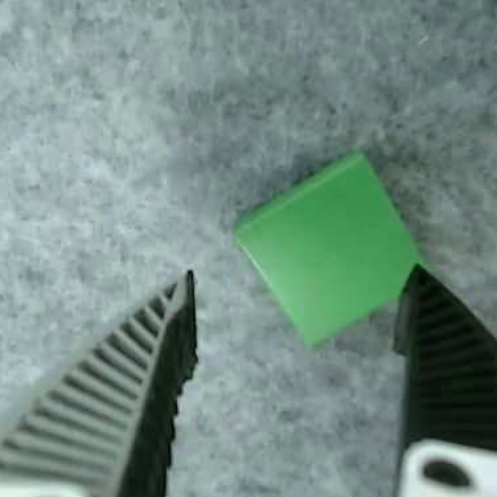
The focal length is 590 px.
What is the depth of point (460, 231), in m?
0.150
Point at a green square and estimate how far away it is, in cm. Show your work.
Pixel: (331, 246)
Edge pixels: (271, 289), (396, 211)
Span in pixels = √((396 - 271)² + (289 - 211)²) = 147 px
Physical span ≈ 3.5 cm
Distance = focal length × physical span / span in pixels = 590 × 3.5 / 147 = 14.0 cm
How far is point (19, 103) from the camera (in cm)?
13.8
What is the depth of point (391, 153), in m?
0.145
